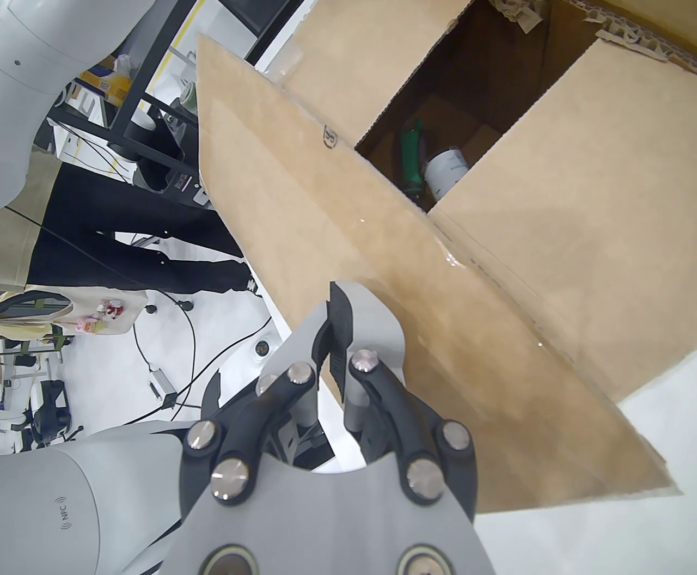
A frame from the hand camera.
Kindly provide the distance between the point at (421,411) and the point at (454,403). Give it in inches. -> 2.1 inches
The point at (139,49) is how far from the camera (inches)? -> 19.3 inches
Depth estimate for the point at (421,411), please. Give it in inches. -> 2.9 inches
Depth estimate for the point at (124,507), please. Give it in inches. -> 13.0 inches
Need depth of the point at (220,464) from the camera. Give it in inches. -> 2.2 inches
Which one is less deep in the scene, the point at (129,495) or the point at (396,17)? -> The point at (396,17)
